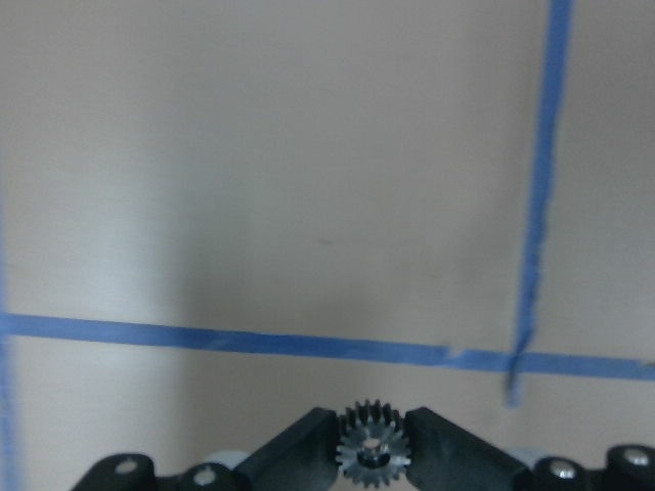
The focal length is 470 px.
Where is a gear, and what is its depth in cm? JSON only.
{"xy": [379, 421], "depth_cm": 13.3}
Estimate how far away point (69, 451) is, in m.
0.228
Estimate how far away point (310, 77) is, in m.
0.201
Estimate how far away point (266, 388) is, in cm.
22.2
